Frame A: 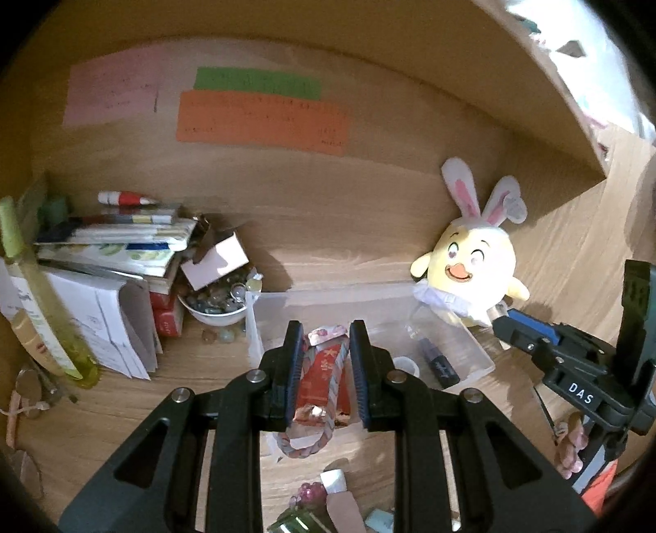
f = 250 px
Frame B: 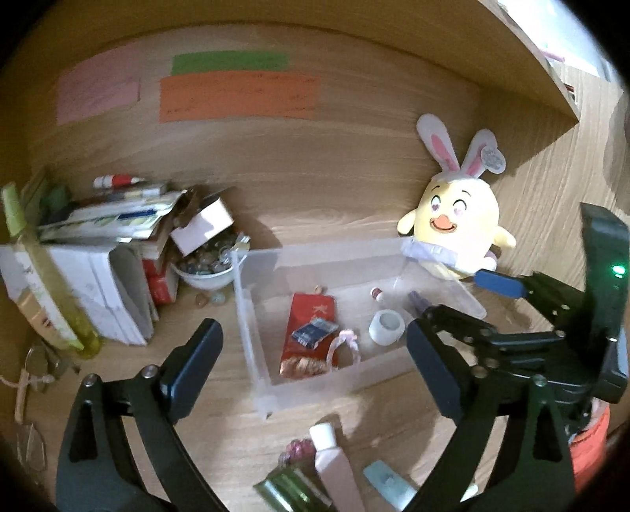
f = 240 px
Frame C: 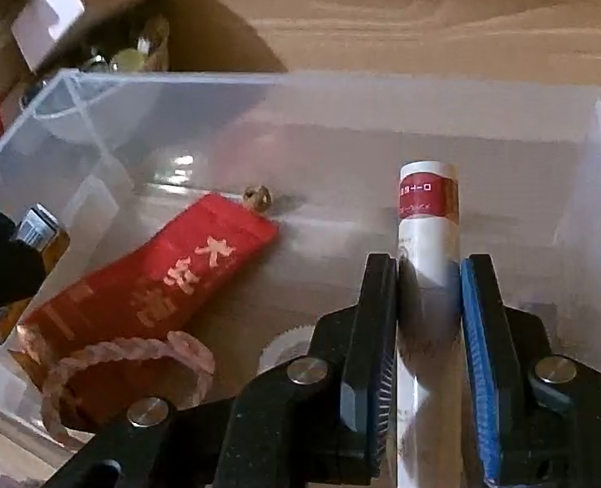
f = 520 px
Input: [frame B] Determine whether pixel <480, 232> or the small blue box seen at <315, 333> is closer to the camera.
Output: The small blue box seen at <315, 333>
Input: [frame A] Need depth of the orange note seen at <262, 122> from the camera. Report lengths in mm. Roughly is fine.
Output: 249 millimetres
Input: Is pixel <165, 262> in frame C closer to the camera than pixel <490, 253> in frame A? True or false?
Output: True
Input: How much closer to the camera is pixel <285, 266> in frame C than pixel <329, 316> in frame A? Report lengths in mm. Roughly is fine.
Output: 79 millimetres
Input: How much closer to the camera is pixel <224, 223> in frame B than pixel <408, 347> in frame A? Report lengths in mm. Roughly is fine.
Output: 75 millimetres
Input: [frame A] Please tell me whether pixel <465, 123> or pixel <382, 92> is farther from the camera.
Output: Pixel <465, 123>
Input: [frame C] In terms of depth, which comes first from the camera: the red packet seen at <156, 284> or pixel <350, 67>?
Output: The red packet seen at <156, 284>
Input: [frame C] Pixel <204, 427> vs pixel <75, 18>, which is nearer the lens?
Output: Pixel <204, 427>
